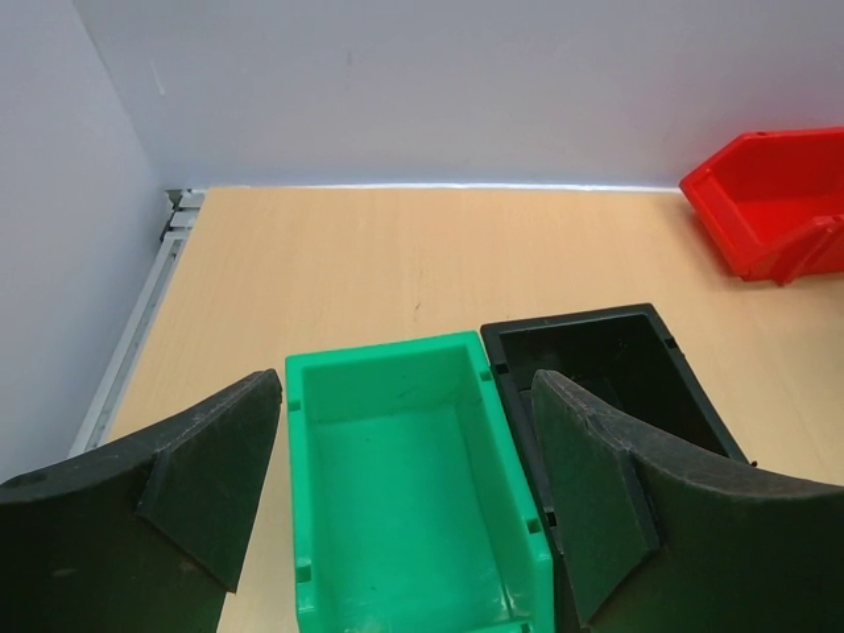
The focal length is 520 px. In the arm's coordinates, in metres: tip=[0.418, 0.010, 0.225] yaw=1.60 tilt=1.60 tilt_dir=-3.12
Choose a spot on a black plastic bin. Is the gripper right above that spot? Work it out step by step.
Black plastic bin: pixel (620, 352)
Where the gripper would land: (415, 578)
Gap right in the image ≈ 0.142 m
Gap up in the image ≈ 0.132 m
Image right, in the arm's axes = (cos(yaw), sin(yaw)) = (cos(1.60), sin(1.60)) = (-0.029, 1.000)
Image up, in the arm's axes = (-sin(yaw), cos(yaw)) = (-1.000, -0.029)
Move = gap right × image right + gap up × image up = 0.142 × (-0.029, 1.000) + 0.132 × (-1.000, -0.029) = (-0.136, 0.138) m
New position = tip + move = (0.418, 0.010) + (-0.136, 0.138) = (0.282, 0.148) m
Length of the move = √((-0.136)² + 0.138²) = 0.194 m
Lined up (within 0.02 m)? 0.194 ≥ 0.02, so no
